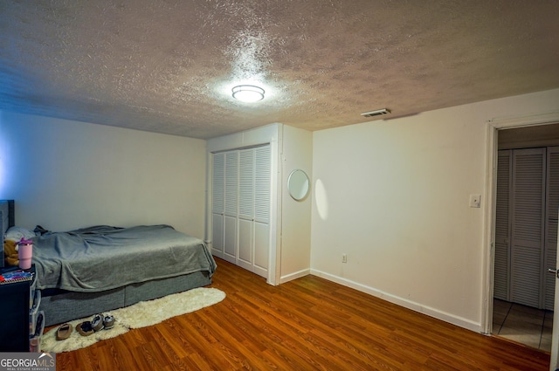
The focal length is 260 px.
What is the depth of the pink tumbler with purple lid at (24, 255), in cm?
197.5
